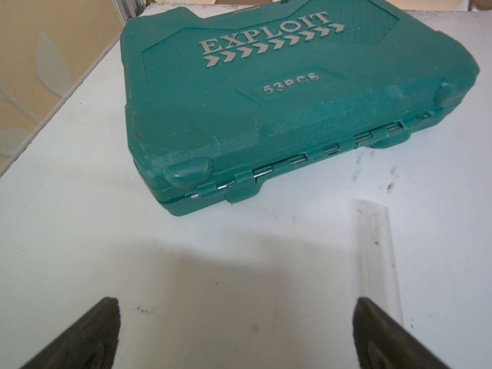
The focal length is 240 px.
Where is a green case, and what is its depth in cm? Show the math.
Location: (263, 89)
Opposite edges: (126, 124), (460, 44)
Apparent size = √((460 - 126)² + (124 - 44)²) = 343 px
Physical size ≈ 23.3 cm
Distance from the camera = focal length × physical size / apparent size = 240 × 23.3 / 343 = 16.3 cm
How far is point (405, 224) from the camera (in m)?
0.155
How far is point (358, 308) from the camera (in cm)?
9.1
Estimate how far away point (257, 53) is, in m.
0.179
